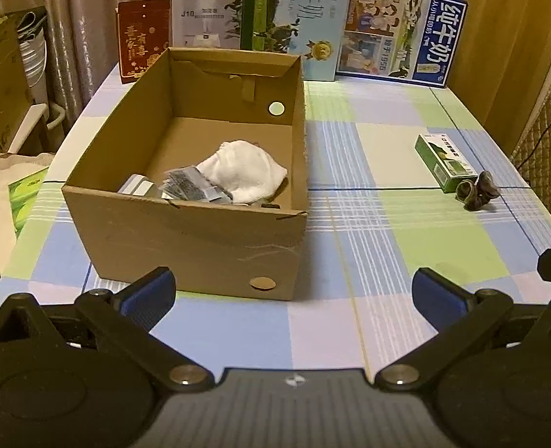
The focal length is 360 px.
farthest of the red box at column 143, row 36 and the white cloth at column 245, row 170 - the red box
depth margin the spot at column 477, row 202 over the open cardboard box at column 188, row 233 - 18.0 centimetres
farther from lens, the small green carton at column 444, row 161 or the silvery packet at column 188, row 185 - the small green carton
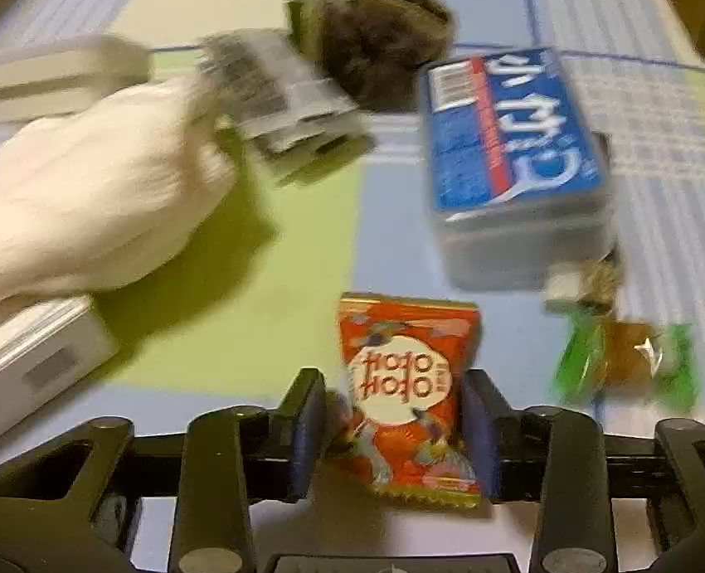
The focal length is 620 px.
farthest of the spot at column 299, row 216 and the red packet at column 410, row 401 - the spot at column 299, row 216
farther from lens, the spot at column 676, row 133 or the cloth at column 87, row 201 - the spot at column 676, row 133
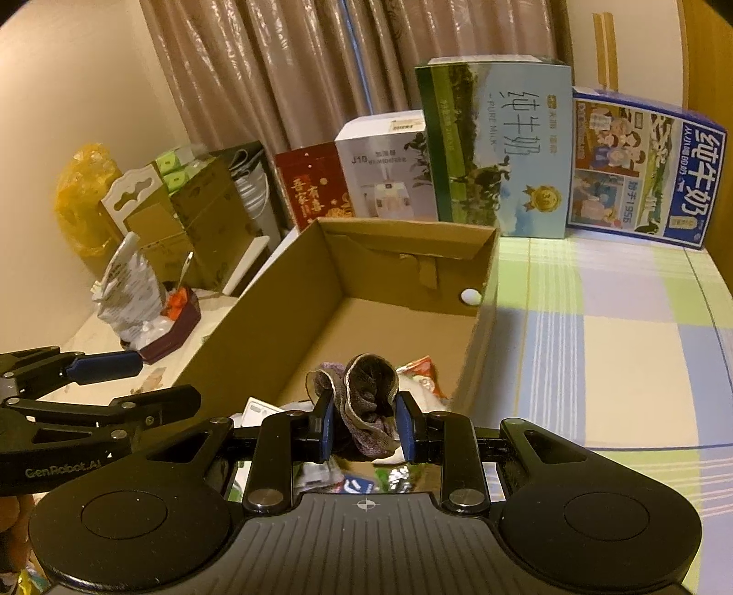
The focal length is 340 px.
farthest of the spot at column 484, row 520 and the bunched dark cloth at column 367, row 398 - the bunched dark cloth at column 367, row 398
farther from lens, the spot at column 168, row 87 or the spot at column 549, row 208 - the spot at column 168, row 87
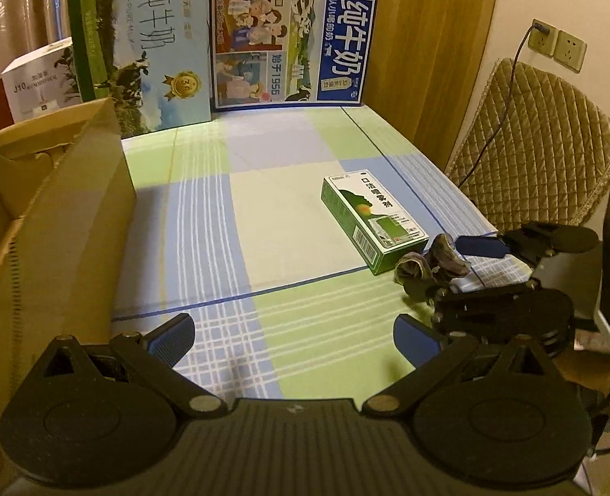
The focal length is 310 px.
farthest of the spot at column 175, row 61 and the open cardboard box at column 58, row 211 - the spot at column 175, row 61
farther from lens, the spot at column 158, row 150 or the spot at column 510, row 82 - the spot at column 510, row 82
